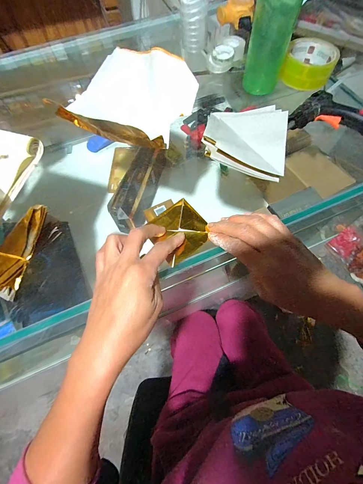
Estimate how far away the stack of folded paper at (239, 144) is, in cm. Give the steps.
Edges: (201, 141), (286, 141)
True span ≈ 12.2 cm
Span in the image = 286 − 201 = 85 px
Focal length ≈ 230 px
Distance = focal length × true span ÷ span in the image = 230 × 12.2 ÷ 85 = 33.0 cm
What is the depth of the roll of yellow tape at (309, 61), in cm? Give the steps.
Edges: (319, 38), (300, 90)
True span ≈ 9.9 cm
Span in the image = √((319 − 300)² + (90 − 38)²) = 55 px
Distance = focal length × true span ÷ span in the image = 230 × 9.9 ÷ 55 = 41.4 cm
